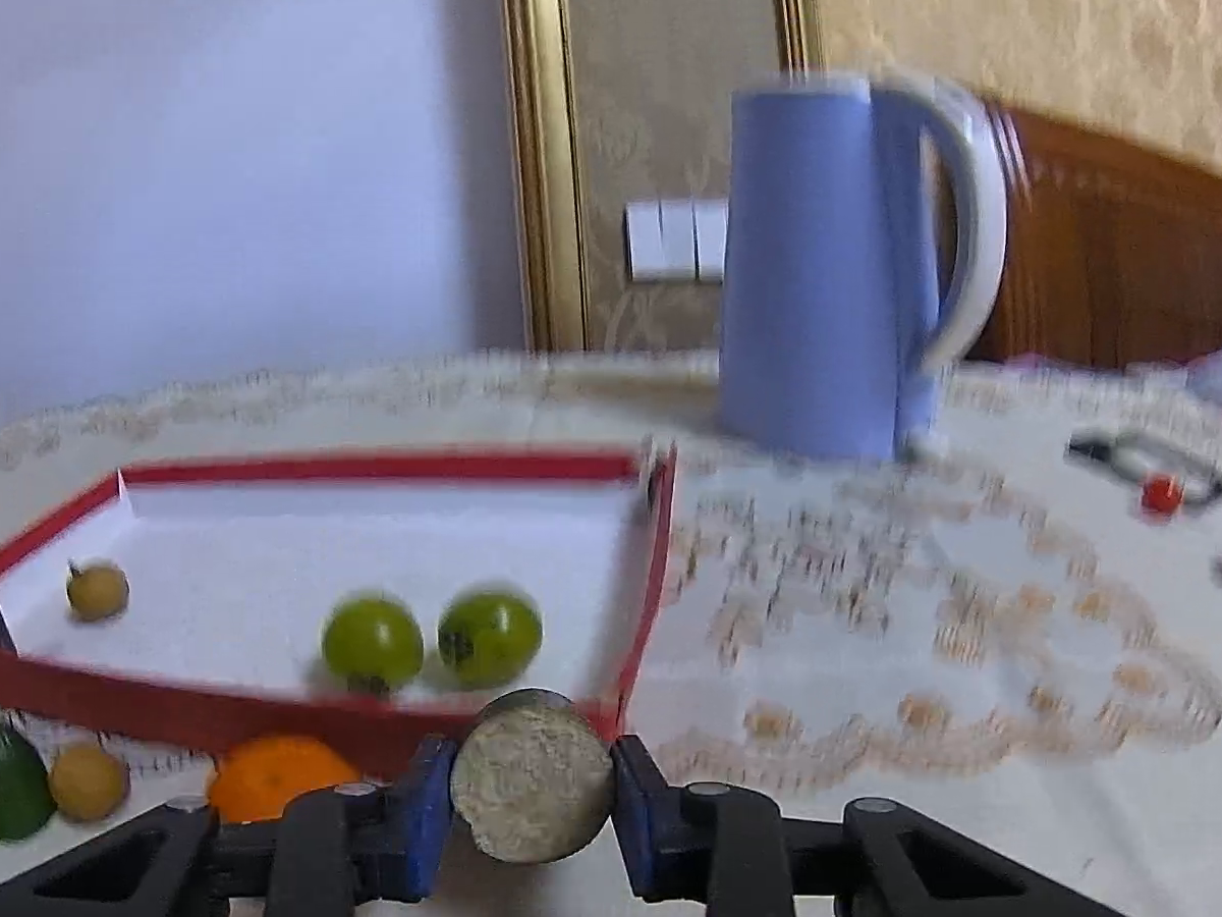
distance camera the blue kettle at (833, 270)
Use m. approx. 0.374 meters
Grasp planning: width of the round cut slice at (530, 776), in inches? approx. 1.1 inches
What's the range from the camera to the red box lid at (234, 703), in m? approx. 0.207 meters
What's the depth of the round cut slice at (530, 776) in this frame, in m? approx. 0.123 meters
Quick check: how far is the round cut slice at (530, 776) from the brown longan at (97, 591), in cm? approx. 25.6 centimeters
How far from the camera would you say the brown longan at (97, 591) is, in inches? approx. 11.6 inches
